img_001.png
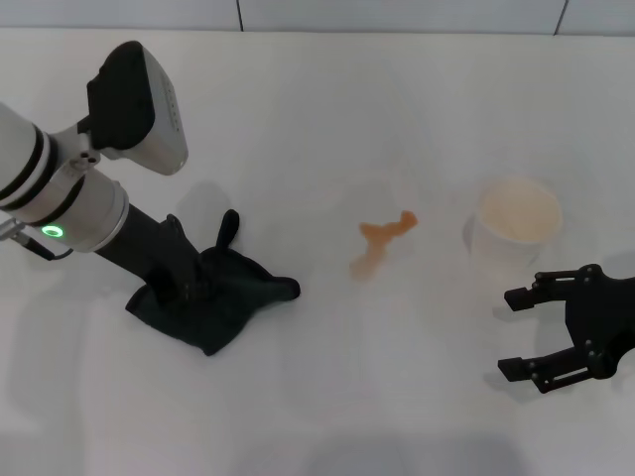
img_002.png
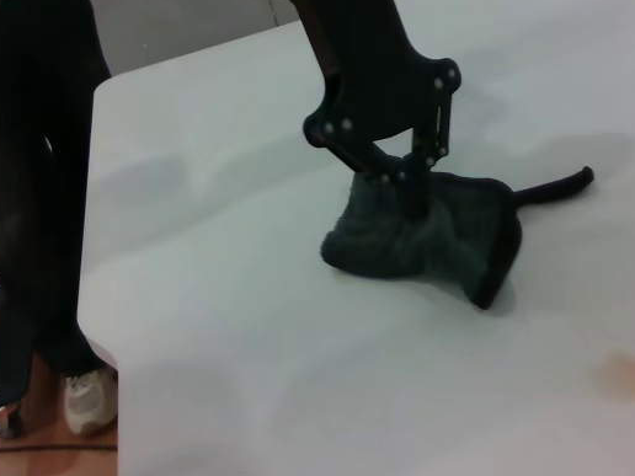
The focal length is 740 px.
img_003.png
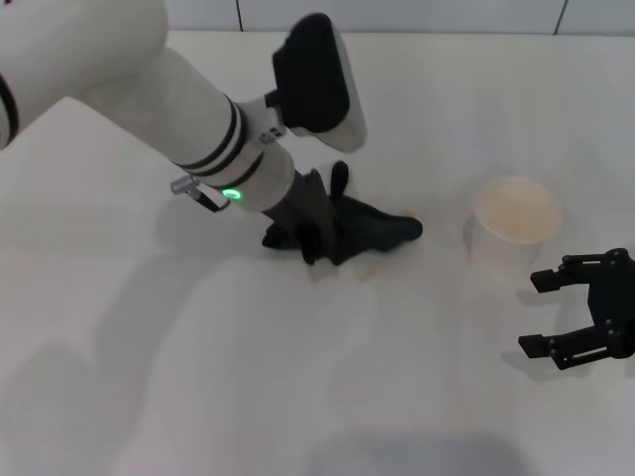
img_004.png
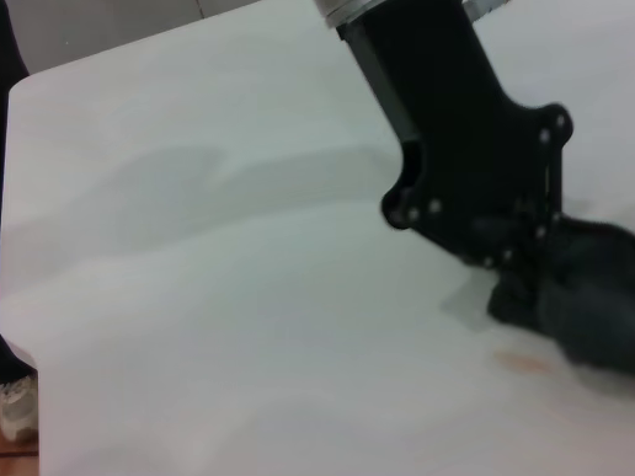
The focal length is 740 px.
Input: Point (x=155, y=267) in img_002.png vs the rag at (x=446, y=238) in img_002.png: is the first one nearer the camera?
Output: no
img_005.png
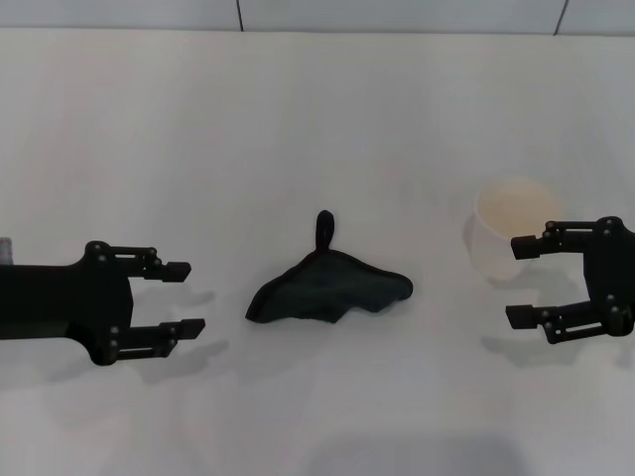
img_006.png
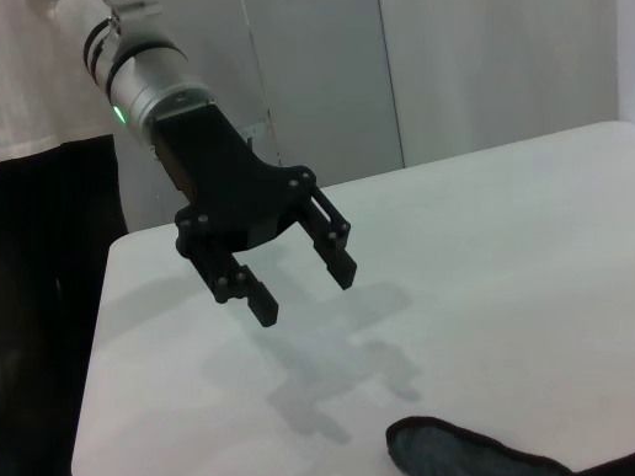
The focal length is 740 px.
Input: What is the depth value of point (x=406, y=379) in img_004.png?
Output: around 0.332 meters
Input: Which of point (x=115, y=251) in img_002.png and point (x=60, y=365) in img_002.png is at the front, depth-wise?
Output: point (x=115, y=251) in img_002.png
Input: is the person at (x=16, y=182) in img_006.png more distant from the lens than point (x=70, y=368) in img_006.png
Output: no
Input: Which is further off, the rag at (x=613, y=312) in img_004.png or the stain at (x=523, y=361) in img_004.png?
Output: the stain
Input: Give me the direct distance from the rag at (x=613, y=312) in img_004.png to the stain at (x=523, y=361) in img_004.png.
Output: around 0.055 meters
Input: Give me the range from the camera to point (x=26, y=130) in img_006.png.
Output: around 1.050 meters
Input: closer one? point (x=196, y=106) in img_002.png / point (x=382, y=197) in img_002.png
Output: point (x=382, y=197) in img_002.png
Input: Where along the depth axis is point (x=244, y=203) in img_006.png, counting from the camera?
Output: around 0.441 meters
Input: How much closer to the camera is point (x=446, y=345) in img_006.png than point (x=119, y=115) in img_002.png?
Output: 0.148 meters
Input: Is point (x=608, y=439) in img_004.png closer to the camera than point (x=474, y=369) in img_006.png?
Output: yes
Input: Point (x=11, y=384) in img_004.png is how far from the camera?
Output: around 1.399 meters
